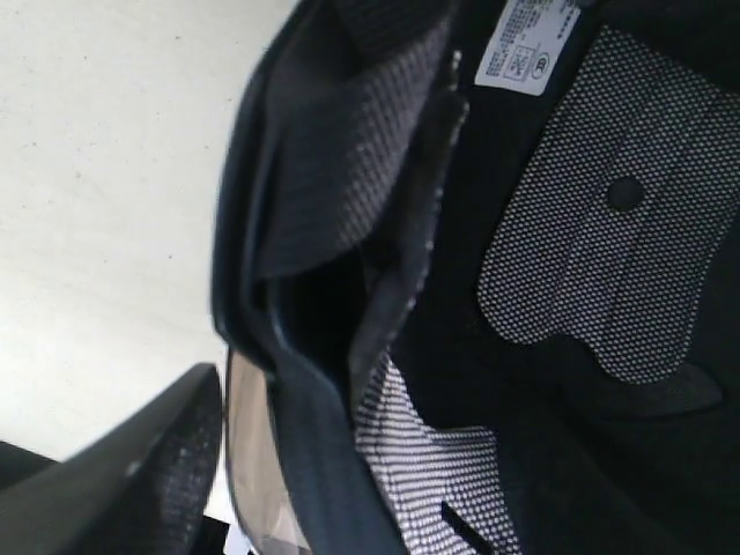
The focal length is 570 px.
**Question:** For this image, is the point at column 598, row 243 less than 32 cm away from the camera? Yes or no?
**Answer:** Yes.

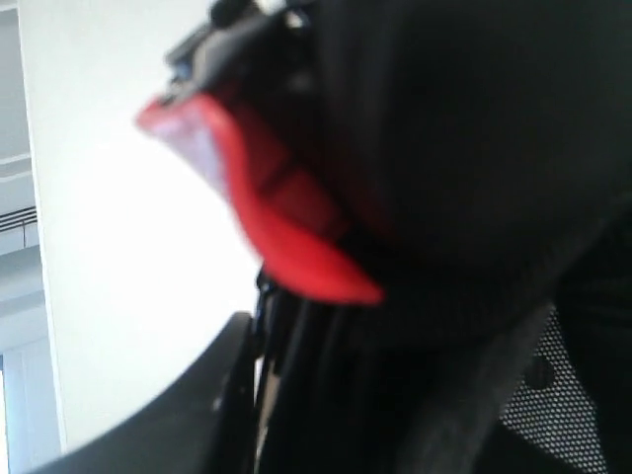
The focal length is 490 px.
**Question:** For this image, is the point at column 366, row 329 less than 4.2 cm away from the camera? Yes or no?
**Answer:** No.

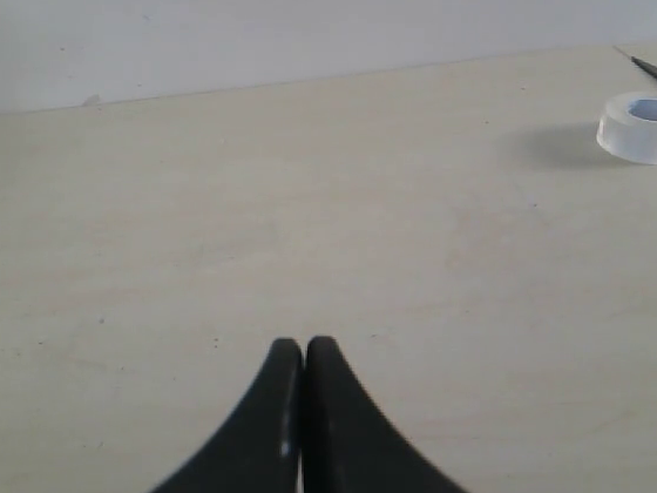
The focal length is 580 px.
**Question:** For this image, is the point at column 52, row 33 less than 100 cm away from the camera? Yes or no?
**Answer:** Yes.

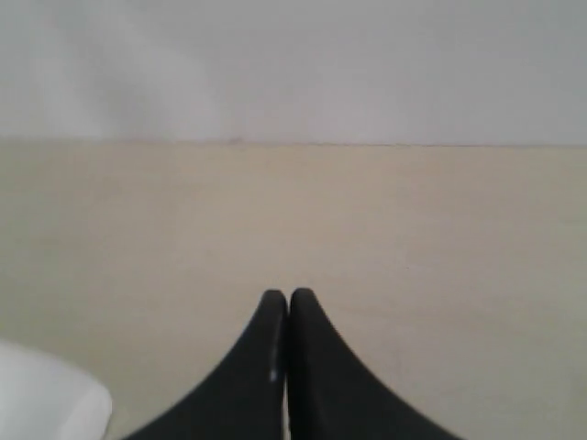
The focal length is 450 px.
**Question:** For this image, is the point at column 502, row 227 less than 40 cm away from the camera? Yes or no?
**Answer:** No.

